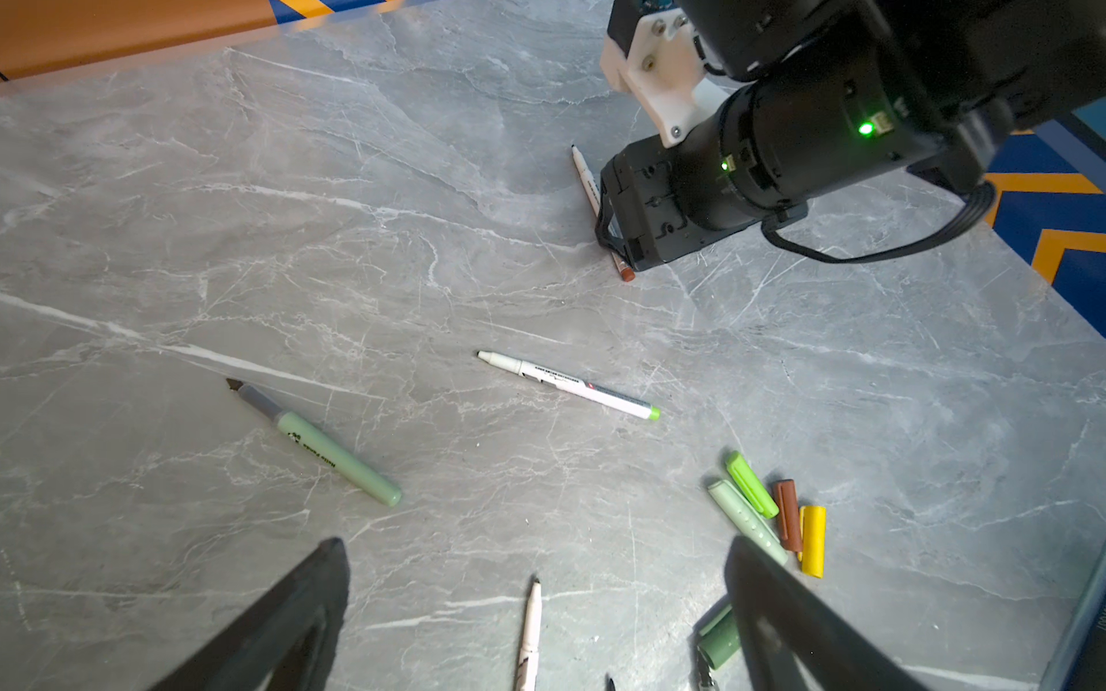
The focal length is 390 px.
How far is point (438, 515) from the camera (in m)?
0.23
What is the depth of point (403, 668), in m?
0.20
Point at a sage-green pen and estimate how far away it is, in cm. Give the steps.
Location: (326, 448)
Edges: (227, 378), (399, 501)
Apparent size = sqrt((399 - 227)**2 + (501 - 378)**2) = 211 px
Real size ~ 12.3 cm
Depth = focal length * real size / apparent size = 390 * 12.3 / 211 = 22.7 cm
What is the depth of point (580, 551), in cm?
23.4
